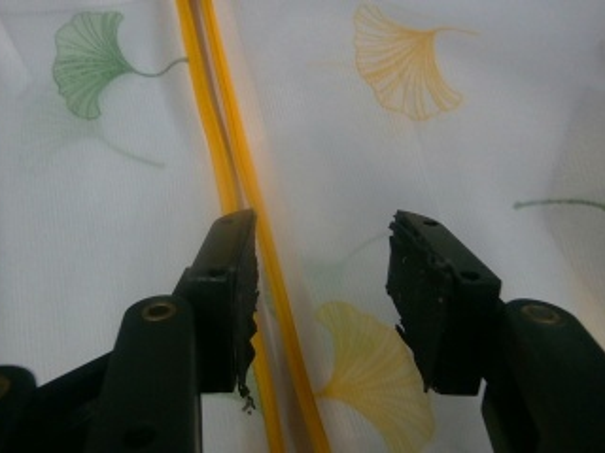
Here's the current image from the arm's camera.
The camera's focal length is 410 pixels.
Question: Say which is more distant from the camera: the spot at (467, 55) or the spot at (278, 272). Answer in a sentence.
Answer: The spot at (467, 55) is the more distant one.

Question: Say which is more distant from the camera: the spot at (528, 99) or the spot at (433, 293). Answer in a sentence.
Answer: The spot at (528, 99) is the more distant one.

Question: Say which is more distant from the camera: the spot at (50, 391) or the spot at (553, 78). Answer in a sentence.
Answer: The spot at (553, 78) is the more distant one.

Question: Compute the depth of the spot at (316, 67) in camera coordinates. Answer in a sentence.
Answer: The camera is 176 mm from the spot at (316, 67).

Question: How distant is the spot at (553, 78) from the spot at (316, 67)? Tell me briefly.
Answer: Approximately 98 mm.

